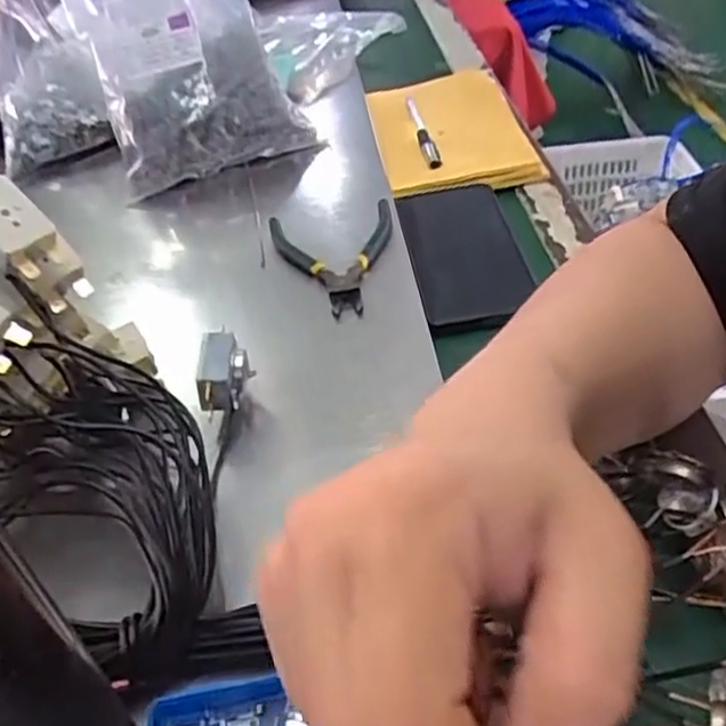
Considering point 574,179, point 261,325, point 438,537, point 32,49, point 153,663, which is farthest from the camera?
point 574,179

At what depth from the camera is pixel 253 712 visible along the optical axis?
0.973 feet

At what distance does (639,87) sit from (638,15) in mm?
290

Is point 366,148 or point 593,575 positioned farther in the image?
point 366,148

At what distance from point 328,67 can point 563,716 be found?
765 millimetres

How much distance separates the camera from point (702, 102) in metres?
2.52

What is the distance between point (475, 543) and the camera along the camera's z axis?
0.503 ft

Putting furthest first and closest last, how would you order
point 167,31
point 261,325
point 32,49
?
1. point 261,325
2. point 32,49
3. point 167,31

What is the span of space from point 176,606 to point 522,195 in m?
0.43

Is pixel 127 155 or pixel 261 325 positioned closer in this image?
pixel 127 155

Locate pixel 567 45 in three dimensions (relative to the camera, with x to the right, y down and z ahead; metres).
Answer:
(0.642, -0.996, 2.377)

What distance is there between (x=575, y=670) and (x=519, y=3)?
2713mm

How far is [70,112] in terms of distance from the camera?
0.69m

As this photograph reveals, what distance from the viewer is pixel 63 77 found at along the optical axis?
67.9 cm

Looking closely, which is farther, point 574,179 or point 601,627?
point 574,179

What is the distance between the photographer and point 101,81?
2.169 feet

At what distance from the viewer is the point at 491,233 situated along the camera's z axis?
2.115ft

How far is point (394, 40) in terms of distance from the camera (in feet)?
3.01

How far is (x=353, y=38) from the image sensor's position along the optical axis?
867mm

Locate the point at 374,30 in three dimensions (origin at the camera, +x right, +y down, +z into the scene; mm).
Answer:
(14, -392, 894)

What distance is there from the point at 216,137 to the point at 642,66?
226.8 cm

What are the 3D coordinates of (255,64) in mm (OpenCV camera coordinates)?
(-92, -255, 648)

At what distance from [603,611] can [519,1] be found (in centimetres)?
271.7
